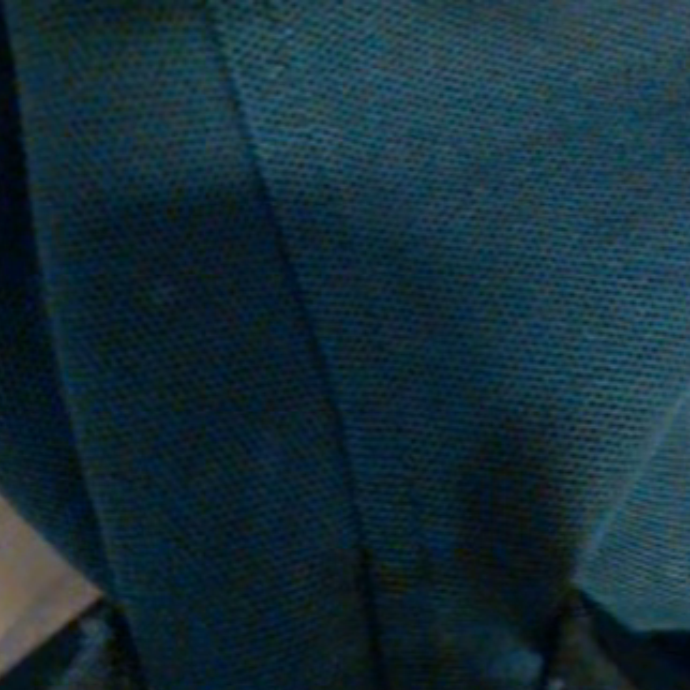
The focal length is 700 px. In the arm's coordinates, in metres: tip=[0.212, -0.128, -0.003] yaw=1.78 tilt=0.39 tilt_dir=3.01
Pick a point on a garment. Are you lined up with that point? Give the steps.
Garment: at (455, 311)
Going straight down, the gripper lands at: (334, 637)
Offset right in the picture ≈ 0.011 m
Offset up in the picture ≈ 0.045 m
Picture right, in the arm's axes = (cos(yaw), sin(yaw)) = (cos(1.78), sin(1.78)) = (-0.208, 0.978)
Picture up, in the arm's axes = (-sin(yaw), cos(yaw)) = (-0.978, -0.208)
Move = offset right × picture right + offset up × picture up = 0.011 × (-0.208, 0.978) + 0.045 × (-0.978, -0.208) = (-0.046, 0.001) m
New position = tip + move = (0.212, -0.128) + (-0.046, 0.001) = (0.166, -0.127) m
Distance to move = √((-0.046)² + 0.001²) = 0.046 m
Lined up (within 0.02 m)? 0.046 ≥ 0.02, so no
